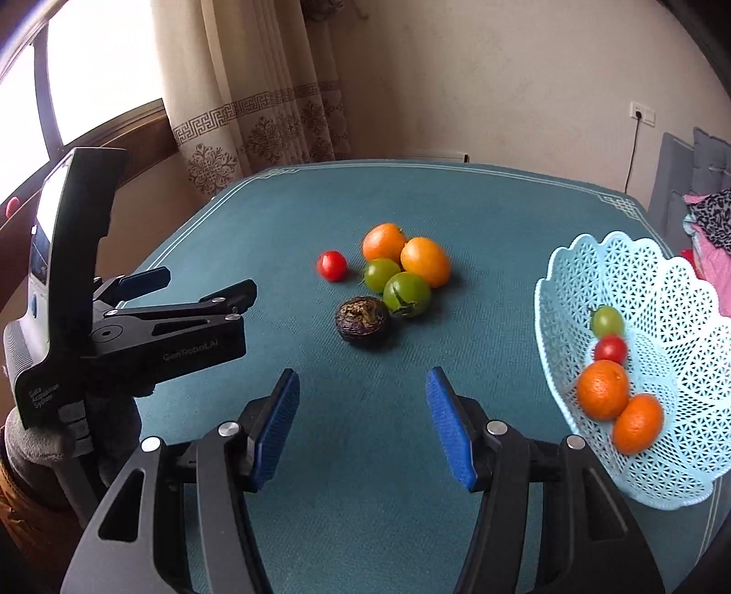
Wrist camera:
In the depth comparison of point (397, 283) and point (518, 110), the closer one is point (397, 283).
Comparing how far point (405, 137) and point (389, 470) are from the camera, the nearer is point (389, 470).
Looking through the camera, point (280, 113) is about 71 cm away.
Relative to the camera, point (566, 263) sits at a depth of 17 cm.
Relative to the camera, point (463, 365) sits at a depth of 18 cm.
